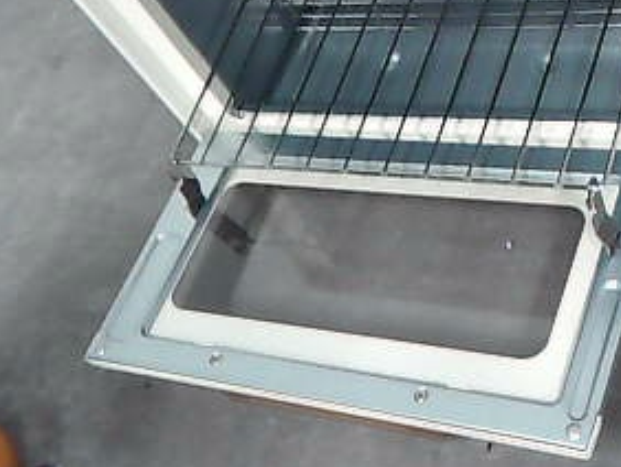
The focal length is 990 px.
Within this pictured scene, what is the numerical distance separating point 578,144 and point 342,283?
0.520 ft

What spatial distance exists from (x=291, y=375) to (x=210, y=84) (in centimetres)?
19.2

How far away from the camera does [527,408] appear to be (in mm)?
426

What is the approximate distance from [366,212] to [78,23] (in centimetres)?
35.0

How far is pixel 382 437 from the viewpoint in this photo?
505mm

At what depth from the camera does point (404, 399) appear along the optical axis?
45.7 cm

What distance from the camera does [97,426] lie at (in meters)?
0.591

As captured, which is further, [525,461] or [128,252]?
[128,252]

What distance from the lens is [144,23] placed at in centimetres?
54.9

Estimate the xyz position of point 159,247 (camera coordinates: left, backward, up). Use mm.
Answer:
(86, -588, -9)

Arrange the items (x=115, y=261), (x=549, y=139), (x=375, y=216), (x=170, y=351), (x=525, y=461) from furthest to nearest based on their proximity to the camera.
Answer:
(x=115, y=261), (x=375, y=216), (x=170, y=351), (x=549, y=139), (x=525, y=461)

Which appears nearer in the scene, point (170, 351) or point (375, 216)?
point (170, 351)

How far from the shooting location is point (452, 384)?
45.2 cm

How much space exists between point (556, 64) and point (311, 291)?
18.8 centimetres

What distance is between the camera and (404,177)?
53.7 centimetres

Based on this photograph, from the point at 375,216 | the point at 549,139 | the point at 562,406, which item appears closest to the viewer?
the point at 562,406

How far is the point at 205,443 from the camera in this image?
1.807 feet

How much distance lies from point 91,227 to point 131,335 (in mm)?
153

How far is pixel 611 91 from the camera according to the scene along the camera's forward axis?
0.502 meters

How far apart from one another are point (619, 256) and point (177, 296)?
25.1cm

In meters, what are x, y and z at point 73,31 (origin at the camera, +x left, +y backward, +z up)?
(0.183, -0.821, 0.157)

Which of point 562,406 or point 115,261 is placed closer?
point 562,406

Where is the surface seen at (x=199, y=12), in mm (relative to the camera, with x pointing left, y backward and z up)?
(62, -586, 125)
